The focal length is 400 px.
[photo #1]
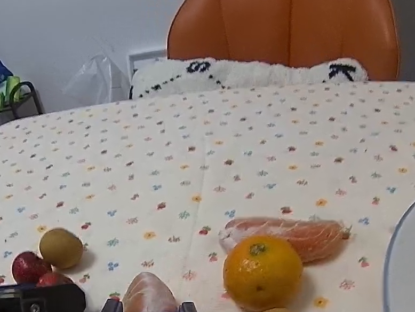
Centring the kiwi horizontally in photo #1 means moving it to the right.
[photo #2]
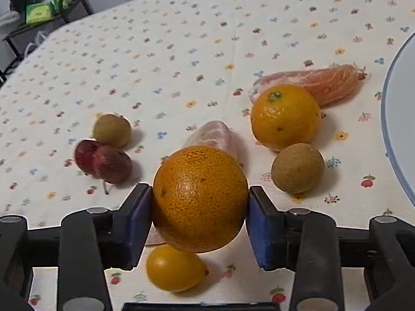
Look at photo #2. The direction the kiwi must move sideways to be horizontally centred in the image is left.
